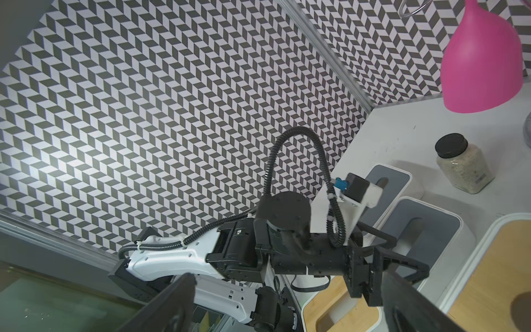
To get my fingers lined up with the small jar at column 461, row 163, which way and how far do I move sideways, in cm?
right 30.5 centimetres
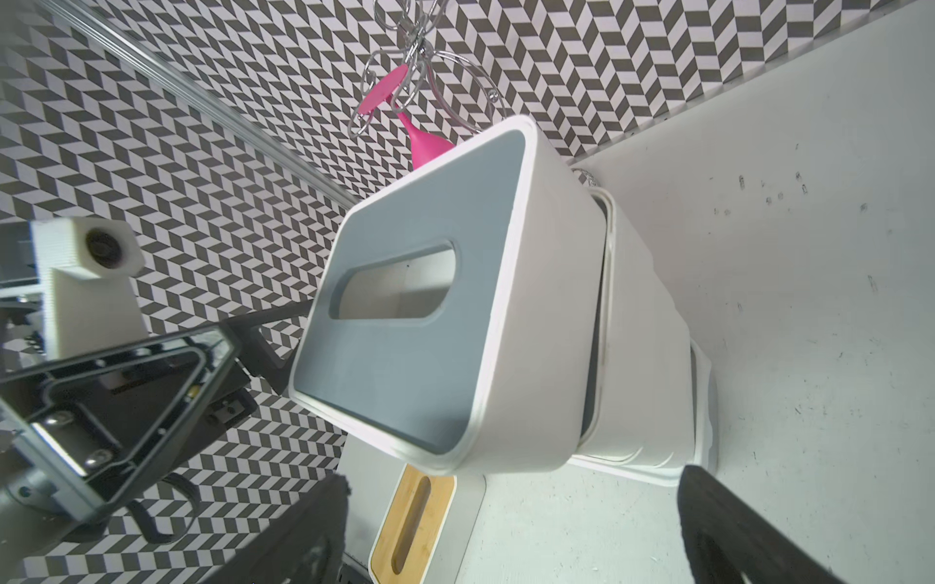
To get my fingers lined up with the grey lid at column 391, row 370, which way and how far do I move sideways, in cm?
left 4.1 centimetres
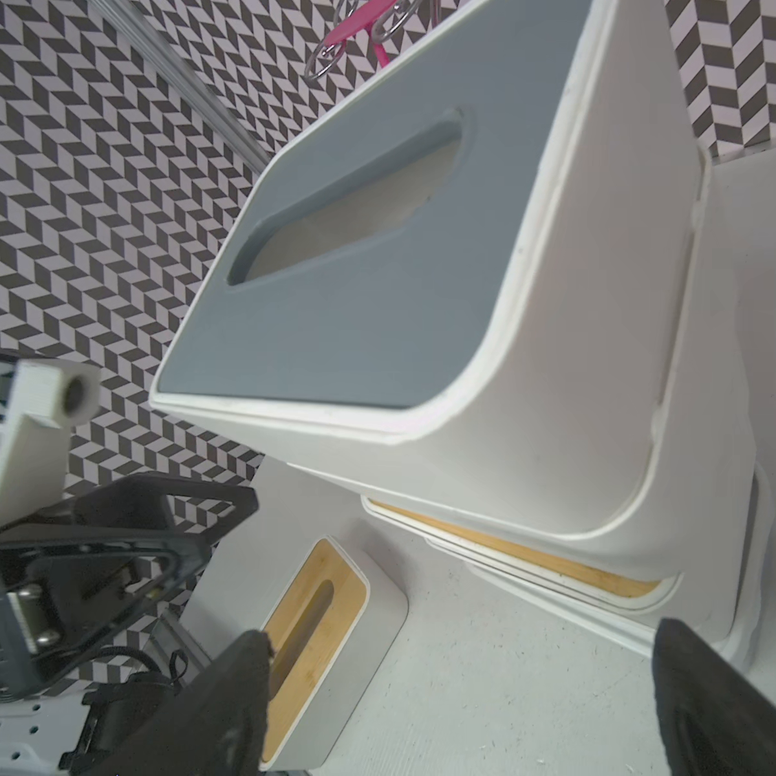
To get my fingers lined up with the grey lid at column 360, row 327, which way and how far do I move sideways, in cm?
left 2.0 centimetres
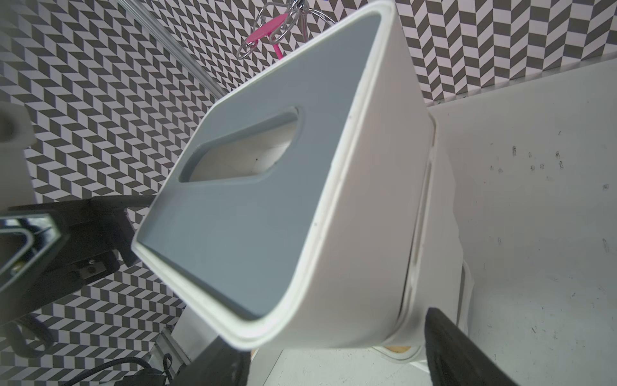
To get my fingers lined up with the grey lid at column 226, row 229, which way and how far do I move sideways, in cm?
left 4.5 centimetres
